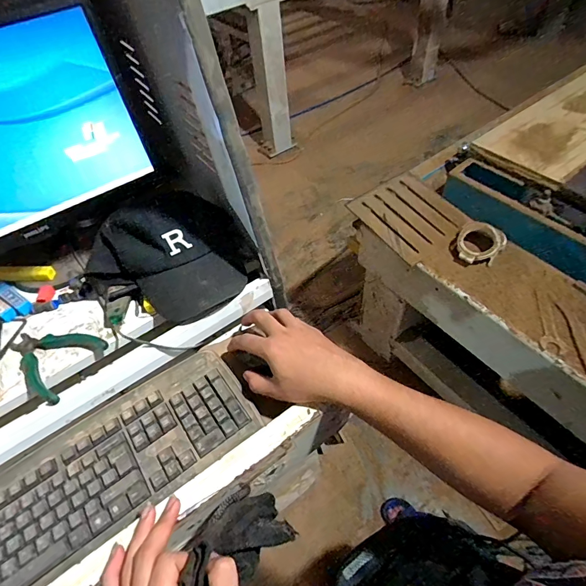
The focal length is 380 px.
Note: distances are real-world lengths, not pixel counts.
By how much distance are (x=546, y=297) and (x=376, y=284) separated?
0.56m

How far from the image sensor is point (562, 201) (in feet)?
3.39

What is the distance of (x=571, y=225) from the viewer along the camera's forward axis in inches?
40.77

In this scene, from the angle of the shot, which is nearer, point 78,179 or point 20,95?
point 20,95

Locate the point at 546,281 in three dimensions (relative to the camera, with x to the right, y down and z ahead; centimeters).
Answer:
(68.4, -3.2, 103.2)

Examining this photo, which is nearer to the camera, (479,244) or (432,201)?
(479,244)

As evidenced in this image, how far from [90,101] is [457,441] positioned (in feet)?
2.15

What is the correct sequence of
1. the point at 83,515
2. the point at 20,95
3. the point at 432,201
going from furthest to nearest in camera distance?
the point at 432,201 > the point at 20,95 > the point at 83,515

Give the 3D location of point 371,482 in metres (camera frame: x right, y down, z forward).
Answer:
(0.297, 0.713, 1.440)

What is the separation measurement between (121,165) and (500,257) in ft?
3.20

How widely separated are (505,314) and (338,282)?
904 millimetres

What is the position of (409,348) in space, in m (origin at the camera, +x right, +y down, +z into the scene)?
(0.454, 0.217, 1.493)

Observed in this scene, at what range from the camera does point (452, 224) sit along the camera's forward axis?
3.921 ft

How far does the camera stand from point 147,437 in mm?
495

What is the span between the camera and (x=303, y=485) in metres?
1.30

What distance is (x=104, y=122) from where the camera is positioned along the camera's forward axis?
1.876 feet

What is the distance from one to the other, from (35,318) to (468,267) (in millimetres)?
1046

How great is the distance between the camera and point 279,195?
238.0 cm

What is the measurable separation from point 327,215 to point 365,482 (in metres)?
1.49

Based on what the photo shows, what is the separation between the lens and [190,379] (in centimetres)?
53.6

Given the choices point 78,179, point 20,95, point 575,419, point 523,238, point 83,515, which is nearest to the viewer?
point 83,515

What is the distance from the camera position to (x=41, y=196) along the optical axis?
590 mm
